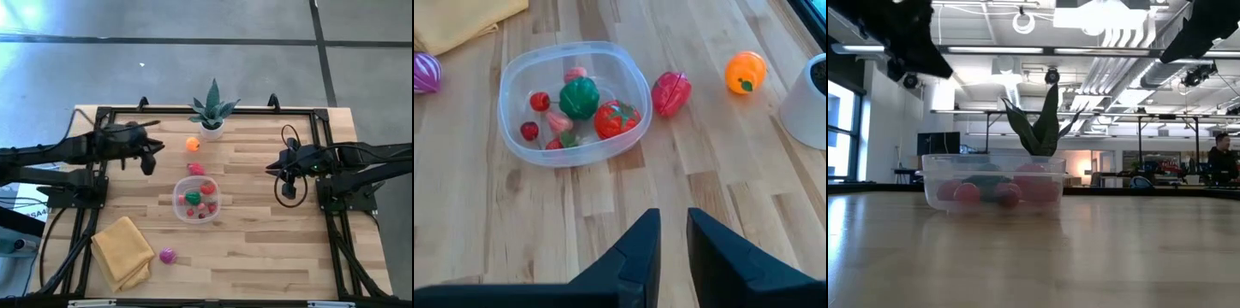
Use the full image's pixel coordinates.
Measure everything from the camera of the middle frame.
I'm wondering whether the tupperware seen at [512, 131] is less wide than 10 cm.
No.
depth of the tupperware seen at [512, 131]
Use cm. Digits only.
35.8
